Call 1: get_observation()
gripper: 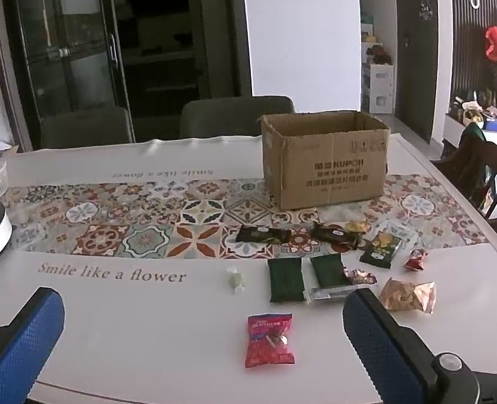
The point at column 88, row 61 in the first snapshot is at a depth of 171.7 centimeters.
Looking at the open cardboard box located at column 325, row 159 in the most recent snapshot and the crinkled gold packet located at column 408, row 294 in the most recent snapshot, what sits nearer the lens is the crinkled gold packet.
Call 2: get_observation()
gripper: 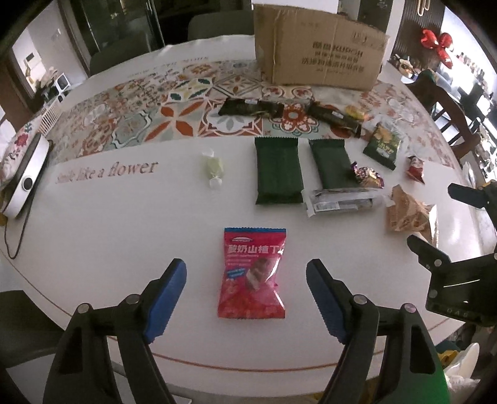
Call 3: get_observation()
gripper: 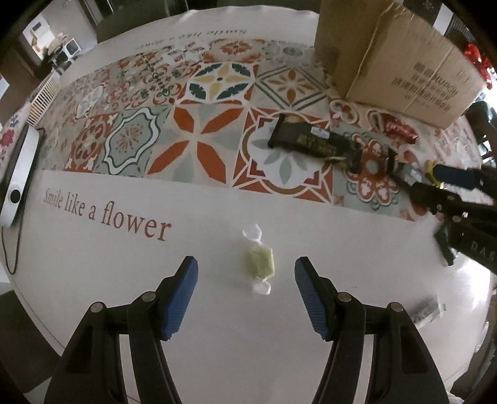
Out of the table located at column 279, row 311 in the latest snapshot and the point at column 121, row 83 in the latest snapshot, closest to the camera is the table located at column 279, row 311 in the latest snapshot.
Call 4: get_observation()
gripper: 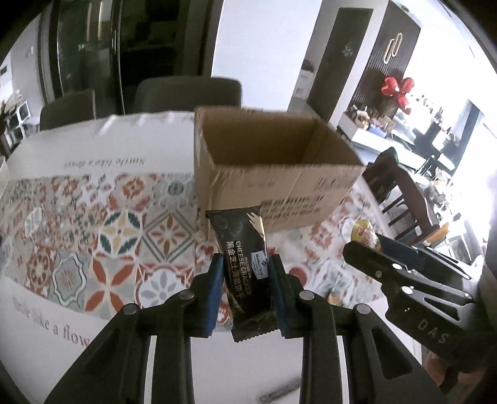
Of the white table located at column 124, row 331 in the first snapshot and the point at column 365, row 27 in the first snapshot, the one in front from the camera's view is the white table located at column 124, row 331 in the first snapshot.
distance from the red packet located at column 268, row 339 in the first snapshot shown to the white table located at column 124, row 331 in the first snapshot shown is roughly 19.2 centimeters
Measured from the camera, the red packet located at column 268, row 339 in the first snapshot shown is 38.2 centimeters away.
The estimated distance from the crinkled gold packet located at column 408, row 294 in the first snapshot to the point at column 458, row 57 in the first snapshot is 272.5 centimeters.
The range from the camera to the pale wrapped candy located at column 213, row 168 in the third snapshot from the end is 20.5 centimeters.
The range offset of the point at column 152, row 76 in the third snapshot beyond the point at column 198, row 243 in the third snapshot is 6.5 centimeters.
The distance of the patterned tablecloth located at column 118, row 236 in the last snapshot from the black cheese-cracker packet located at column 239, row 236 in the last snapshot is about 25.4 centimeters.
